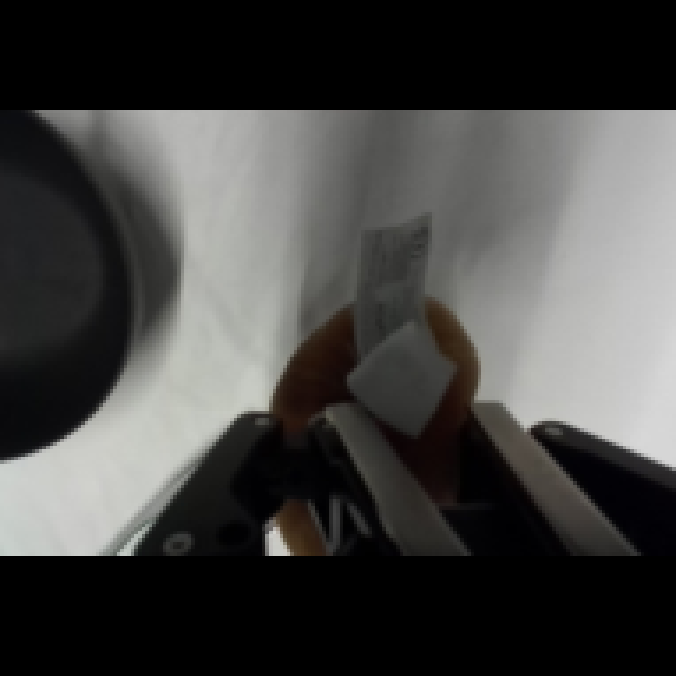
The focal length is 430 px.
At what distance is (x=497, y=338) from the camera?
0.242m

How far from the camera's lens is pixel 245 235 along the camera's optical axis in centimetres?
22.2

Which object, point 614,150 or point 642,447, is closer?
point 614,150

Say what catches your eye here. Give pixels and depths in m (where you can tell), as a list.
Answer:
- brown potato (320, 380)
- black bowl (15, 281): 0.223 m

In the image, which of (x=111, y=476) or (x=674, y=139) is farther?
(x=111, y=476)

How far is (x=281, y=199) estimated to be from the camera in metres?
0.218

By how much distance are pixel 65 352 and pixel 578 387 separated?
0.951 feet

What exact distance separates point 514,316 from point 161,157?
203mm

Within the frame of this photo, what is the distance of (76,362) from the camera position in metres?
0.223

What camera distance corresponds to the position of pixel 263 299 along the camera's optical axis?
0.231m

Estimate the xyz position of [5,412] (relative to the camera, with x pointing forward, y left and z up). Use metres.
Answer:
(0.211, 0.169, -0.038)

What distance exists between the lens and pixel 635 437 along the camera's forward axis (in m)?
0.262

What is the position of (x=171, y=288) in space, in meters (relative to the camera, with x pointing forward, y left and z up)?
(0.228, 0.090, 0.027)

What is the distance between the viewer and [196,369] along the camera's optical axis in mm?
240

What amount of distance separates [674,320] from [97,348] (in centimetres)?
31.3

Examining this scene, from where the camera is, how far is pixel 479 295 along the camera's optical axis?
235mm

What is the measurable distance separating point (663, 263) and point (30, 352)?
347mm

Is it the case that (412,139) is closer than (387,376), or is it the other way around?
(387,376)
